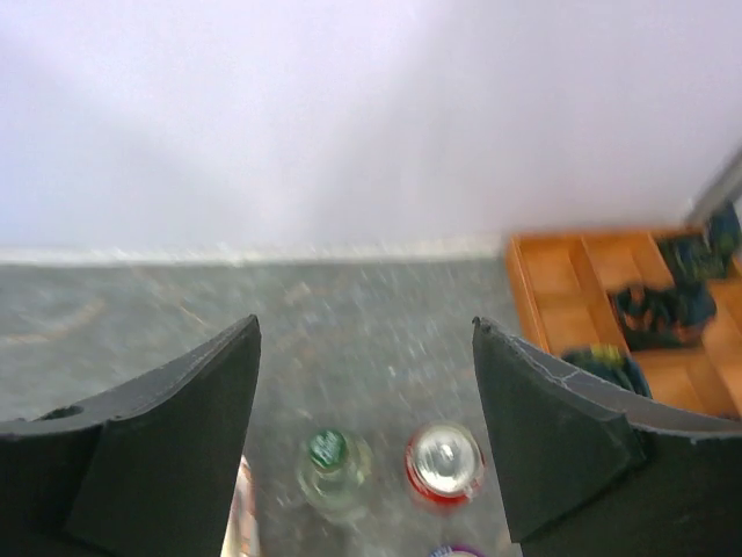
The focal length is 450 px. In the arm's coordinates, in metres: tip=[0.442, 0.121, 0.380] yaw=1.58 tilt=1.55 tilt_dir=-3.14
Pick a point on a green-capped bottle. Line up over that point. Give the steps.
Green-capped bottle: at (333, 472)
Spot straight below the gripper: (387, 526)
Error right in the image ~ -0.034 m
Error up in the image ~ 0.009 m
Image right, in the arm's axes = (cos(yaw), sin(yaw)) = (cos(1.58), sin(1.58)) = (-0.009, 1.000)
Image up, in the arm's axes = (-sin(yaw), cos(yaw)) = (-1.000, -0.009)
Move = error right * image right + error up * image up = -0.034 * (-0.009, 1.000) + 0.009 * (-1.000, -0.009) = (-0.009, -0.034) m
Target = tip + move = (0.442, 0.121) + (-0.009, -0.034) = (0.433, 0.087) m
Distance to move = sqrt((-0.009)**2 + (-0.034)**2) = 0.035 m
Lined up to begin with (within 0.02 m)? 0.035 >= 0.02, so no
